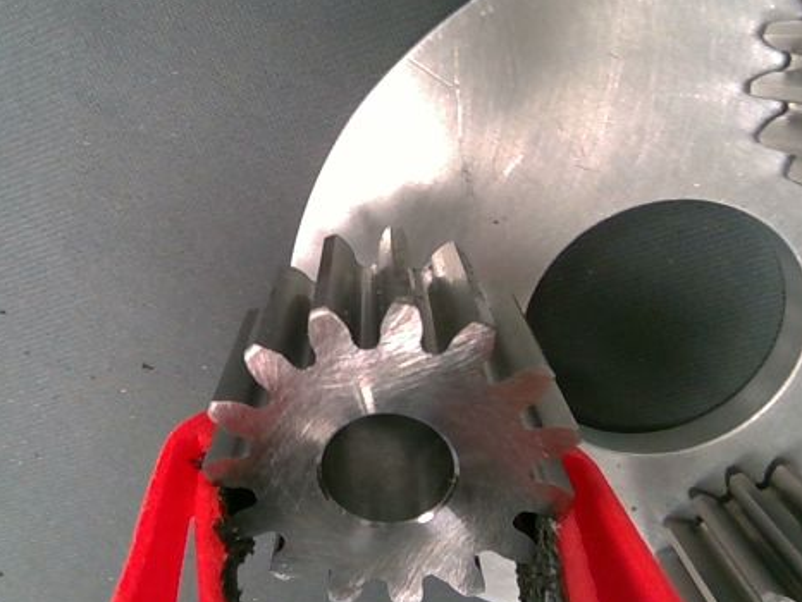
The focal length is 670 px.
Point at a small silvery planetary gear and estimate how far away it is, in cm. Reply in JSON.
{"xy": [388, 439], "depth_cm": 7.9}
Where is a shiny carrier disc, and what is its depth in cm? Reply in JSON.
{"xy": [570, 97], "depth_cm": 10.5}
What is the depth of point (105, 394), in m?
0.138
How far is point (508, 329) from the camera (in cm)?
7.7
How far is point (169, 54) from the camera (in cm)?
11.5
